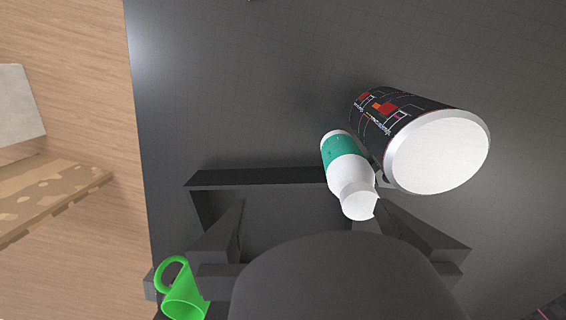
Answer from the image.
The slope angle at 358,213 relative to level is 0°.
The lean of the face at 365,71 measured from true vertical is 90°.
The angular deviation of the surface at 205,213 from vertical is 0°.
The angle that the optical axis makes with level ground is 62°.
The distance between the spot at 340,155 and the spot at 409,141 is 6.8 centimetres.
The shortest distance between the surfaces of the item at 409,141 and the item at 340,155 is 0.5 centimetres.
